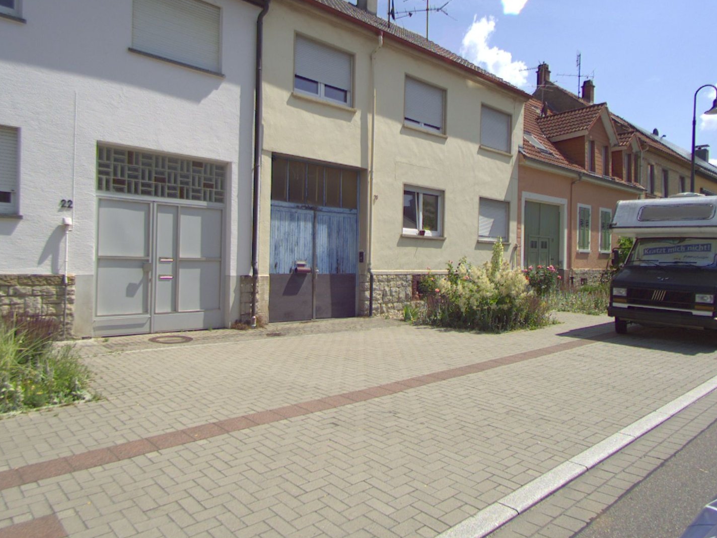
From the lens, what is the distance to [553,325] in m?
11.1

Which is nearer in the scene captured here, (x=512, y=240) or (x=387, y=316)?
(x=387, y=316)

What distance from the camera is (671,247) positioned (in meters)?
10.3

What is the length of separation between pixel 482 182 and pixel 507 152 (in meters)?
1.77

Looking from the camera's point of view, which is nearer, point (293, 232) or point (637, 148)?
point (293, 232)

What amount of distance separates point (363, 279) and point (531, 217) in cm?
870

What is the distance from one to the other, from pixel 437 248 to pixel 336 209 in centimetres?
371

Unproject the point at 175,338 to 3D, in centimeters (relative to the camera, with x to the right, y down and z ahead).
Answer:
(-320, 117, 856)

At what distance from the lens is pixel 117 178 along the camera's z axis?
27.9 ft

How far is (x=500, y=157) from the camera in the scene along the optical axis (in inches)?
652

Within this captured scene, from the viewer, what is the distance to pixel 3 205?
7.33m

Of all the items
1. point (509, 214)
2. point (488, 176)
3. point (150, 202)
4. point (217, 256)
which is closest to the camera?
point (150, 202)

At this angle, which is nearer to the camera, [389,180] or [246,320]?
[246,320]

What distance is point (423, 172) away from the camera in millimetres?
13921

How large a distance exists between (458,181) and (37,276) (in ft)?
36.9

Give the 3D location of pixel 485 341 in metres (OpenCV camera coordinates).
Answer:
(2.20, 1.21, 8.95)

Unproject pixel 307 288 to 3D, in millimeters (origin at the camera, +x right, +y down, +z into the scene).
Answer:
(-1187, 433, 11523)

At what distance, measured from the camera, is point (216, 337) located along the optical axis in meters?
8.81

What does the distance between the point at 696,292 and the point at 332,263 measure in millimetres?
7154

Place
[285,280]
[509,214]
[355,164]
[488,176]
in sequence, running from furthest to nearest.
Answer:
[509,214] > [488,176] > [355,164] > [285,280]

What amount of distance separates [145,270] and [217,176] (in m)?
2.31

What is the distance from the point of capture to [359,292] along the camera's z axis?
41.5ft

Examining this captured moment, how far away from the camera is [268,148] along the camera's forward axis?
10442 millimetres
